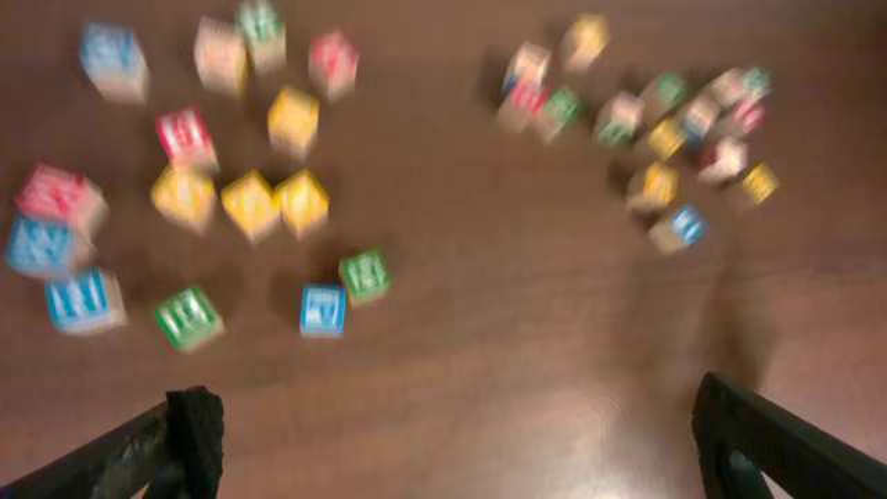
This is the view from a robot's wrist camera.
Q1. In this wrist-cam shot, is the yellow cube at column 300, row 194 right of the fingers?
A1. No.

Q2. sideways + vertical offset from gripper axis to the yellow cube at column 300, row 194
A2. Left 0.111 metres; down 0.042 metres.

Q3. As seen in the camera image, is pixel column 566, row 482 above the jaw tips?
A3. No.

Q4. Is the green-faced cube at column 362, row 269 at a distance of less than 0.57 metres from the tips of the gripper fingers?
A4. Yes.

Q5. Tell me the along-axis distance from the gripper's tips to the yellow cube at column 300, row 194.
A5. 0.259 metres.

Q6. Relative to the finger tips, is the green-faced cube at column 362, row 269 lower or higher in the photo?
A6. Higher.

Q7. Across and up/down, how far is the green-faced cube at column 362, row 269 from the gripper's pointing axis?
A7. Left 0.062 metres; down 0.094 metres.

